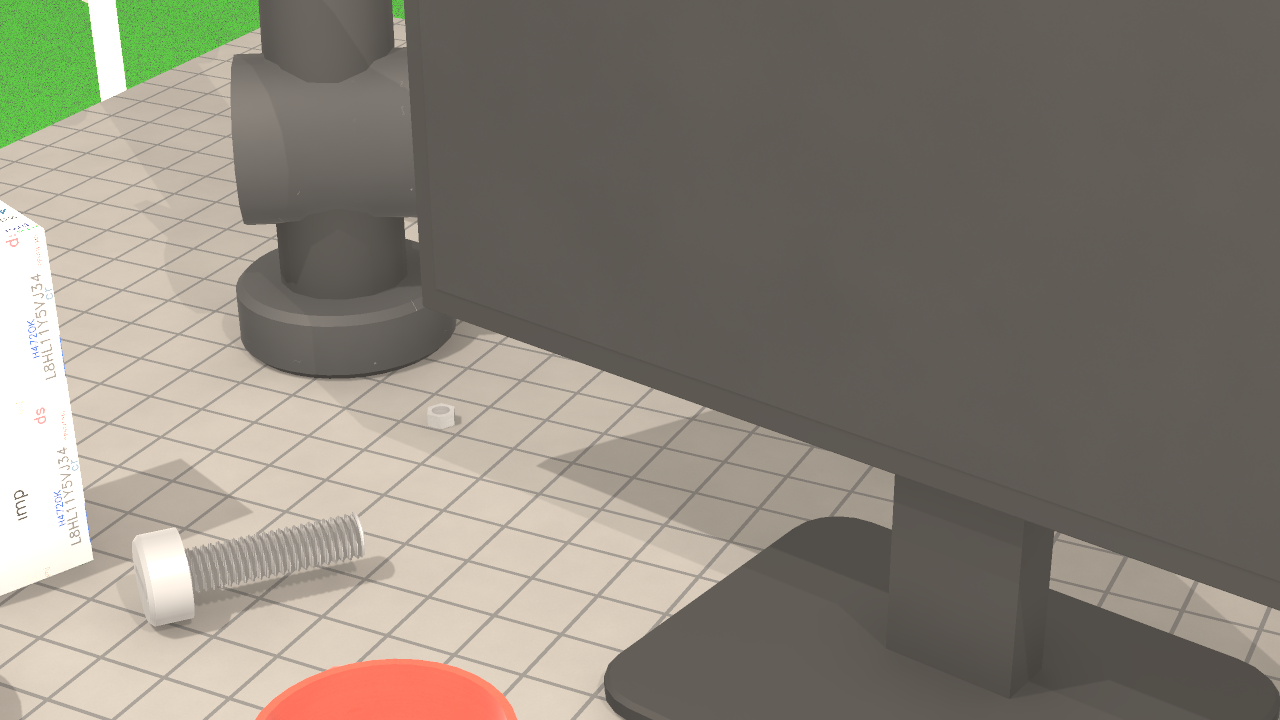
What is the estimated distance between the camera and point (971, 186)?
2.316 ft

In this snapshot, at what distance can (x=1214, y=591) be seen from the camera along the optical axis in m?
0.874

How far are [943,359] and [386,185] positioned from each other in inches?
14.89

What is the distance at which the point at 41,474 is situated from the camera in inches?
34.32

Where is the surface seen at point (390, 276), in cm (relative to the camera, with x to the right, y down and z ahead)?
(-12.7, -4.3, 106.8)

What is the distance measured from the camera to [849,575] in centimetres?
86.9

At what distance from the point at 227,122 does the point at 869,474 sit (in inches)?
24.14

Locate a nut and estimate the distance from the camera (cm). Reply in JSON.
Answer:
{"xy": [441, 416], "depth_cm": 100.5}

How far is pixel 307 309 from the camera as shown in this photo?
104.9 centimetres

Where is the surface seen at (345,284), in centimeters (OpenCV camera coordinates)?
(-14.9, -3.8, 105.5)

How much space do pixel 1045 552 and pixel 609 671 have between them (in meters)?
0.173

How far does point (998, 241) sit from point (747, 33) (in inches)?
4.64

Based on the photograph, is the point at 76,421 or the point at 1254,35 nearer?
the point at 1254,35

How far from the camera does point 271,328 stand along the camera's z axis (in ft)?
3.447

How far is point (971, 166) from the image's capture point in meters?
0.703

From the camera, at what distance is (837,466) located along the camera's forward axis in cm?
97.2

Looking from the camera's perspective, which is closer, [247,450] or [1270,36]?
[1270,36]

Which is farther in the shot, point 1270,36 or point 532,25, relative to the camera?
point 532,25
